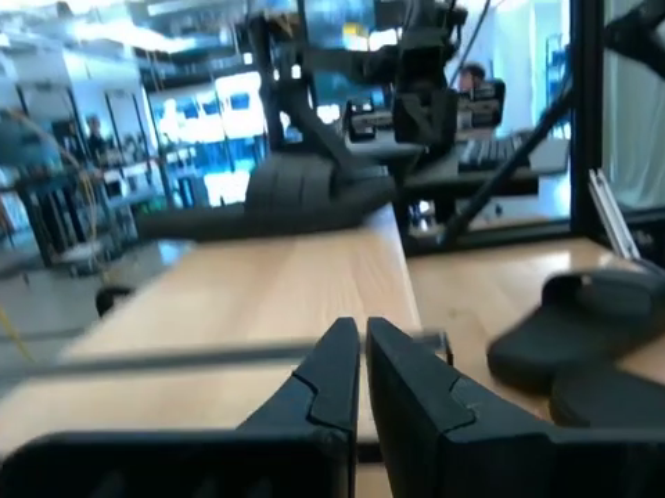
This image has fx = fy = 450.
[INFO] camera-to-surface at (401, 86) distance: 52.8 centimeters
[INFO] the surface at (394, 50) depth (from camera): 55.2 centimeters
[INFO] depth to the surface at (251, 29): 122.3 centimeters
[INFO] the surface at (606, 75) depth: 66.8 centimeters
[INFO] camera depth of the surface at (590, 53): 65.2 centimeters
